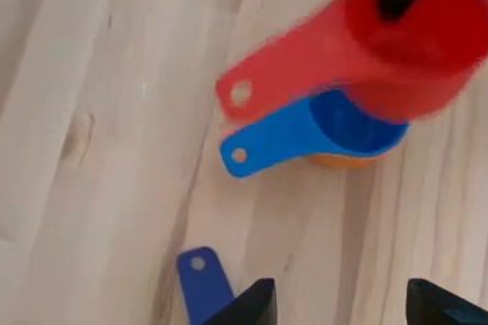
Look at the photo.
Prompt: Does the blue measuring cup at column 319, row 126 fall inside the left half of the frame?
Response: No

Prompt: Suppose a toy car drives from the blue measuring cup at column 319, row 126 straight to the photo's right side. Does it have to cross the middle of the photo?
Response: No

